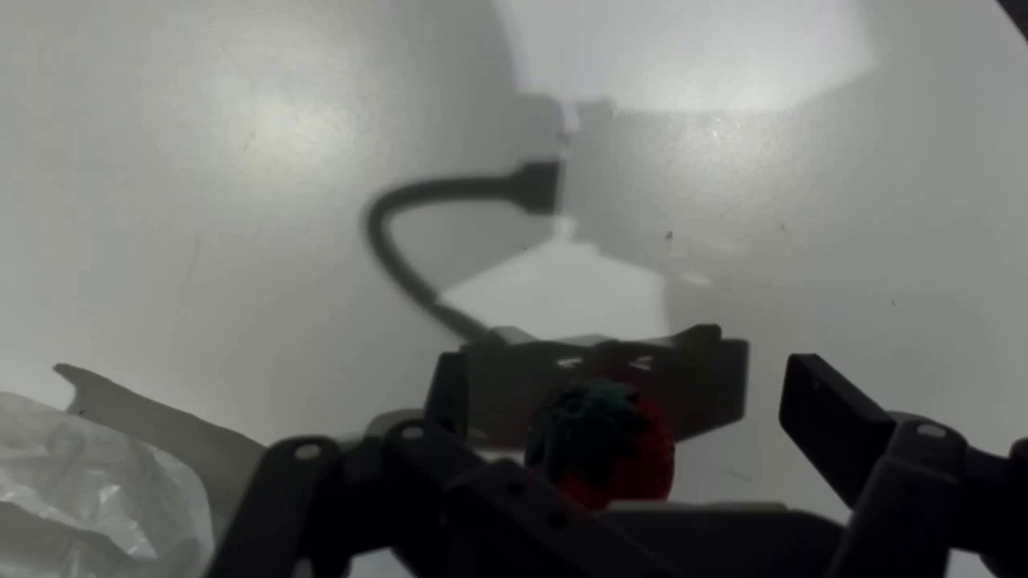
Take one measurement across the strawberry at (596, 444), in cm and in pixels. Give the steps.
Physical size ≈ 4.1 cm
Edge pixels: (526, 444), (673, 444)
Size in pixels = 673 - 526 = 147 px
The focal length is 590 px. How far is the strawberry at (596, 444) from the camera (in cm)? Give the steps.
Distance = focal length × physical size / size in pixels = 590 × 4.1 / 147 = 16.5 cm
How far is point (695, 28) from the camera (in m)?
0.169
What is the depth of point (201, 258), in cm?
18.3
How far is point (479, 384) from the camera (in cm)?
19.5
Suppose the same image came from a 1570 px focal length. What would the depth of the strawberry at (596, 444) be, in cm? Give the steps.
Distance = focal length × physical size / size in pixels = 1570 × 4.1 / 147 = 43.8 cm
